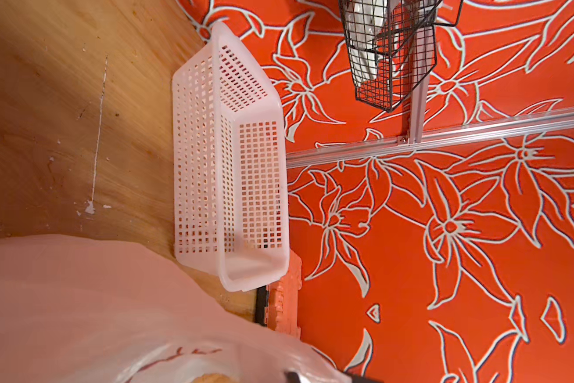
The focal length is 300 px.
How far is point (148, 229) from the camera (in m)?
0.393
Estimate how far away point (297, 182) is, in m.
0.954
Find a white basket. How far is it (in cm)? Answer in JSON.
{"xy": [232, 213], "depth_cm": 59.8}
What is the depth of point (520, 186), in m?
0.723
